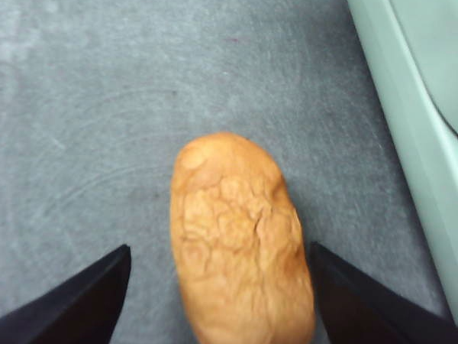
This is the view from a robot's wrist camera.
Query: How far off is the potato from the fingertips in each gripper direction? Tell me briefly.
Result: Head 6 millimeters to the right, 4 millimeters up and 1 millimeter forward.
